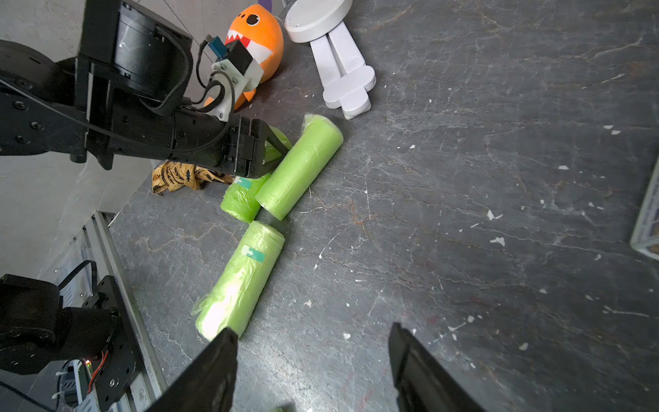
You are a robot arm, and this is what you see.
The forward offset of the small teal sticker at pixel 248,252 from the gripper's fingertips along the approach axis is 0.154 m.
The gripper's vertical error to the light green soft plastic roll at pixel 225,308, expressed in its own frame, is 0.121 m down.
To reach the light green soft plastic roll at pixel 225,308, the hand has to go left.
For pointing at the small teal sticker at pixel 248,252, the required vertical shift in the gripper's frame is down.
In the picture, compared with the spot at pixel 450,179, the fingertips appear lower.
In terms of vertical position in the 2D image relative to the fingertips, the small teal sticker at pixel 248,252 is further up.
